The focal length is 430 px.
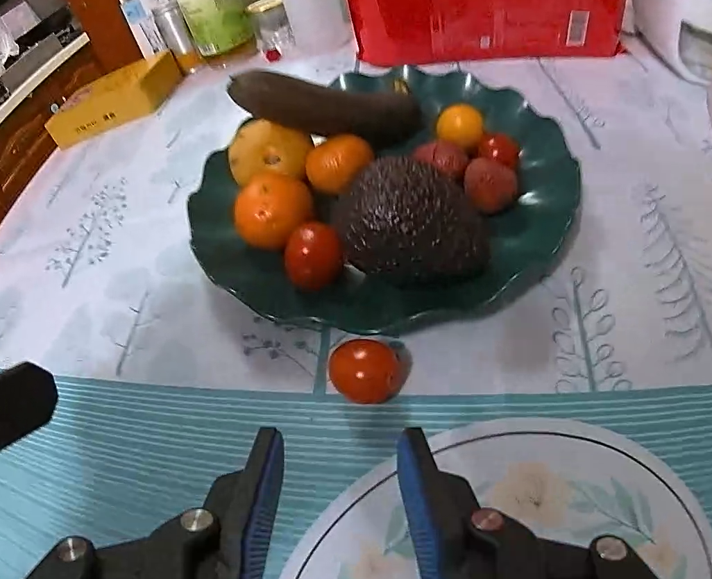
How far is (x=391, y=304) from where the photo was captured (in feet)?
0.63

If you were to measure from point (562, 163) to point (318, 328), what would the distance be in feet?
0.55

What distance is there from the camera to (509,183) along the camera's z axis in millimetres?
214

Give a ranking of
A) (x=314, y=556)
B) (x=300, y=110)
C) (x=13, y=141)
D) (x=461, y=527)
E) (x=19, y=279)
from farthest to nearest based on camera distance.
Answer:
(x=13, y=141), (x=19, y=279), (x=300, y=110), (x=314, y=556), (x=461, y=527)

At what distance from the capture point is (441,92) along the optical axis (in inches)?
11.57

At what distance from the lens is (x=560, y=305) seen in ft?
0.64

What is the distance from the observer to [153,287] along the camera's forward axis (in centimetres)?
25.3

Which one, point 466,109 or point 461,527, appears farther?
point 466,109

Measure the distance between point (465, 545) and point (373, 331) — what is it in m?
0.11

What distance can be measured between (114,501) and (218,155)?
232 millimetres

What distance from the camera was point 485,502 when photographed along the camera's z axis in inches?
5.82

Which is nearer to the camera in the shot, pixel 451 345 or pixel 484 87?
pixel 451 345

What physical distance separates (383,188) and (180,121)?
0.32 metres

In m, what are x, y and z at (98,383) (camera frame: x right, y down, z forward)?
(-0.154, 0.054, 0.217)

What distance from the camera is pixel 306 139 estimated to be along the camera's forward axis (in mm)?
244

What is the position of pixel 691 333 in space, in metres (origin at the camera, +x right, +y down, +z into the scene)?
(0.174, 0.018, 0.168)

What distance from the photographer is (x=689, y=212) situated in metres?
0.21

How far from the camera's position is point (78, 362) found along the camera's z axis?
230 mm

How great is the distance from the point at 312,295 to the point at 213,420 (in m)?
0.08

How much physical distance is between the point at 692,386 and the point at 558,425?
3.04 inches

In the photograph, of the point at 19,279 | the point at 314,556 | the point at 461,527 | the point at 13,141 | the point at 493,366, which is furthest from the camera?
the point at 13,141

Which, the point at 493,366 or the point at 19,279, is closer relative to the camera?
the point at 493,366

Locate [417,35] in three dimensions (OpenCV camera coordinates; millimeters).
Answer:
(57, -233, 335)
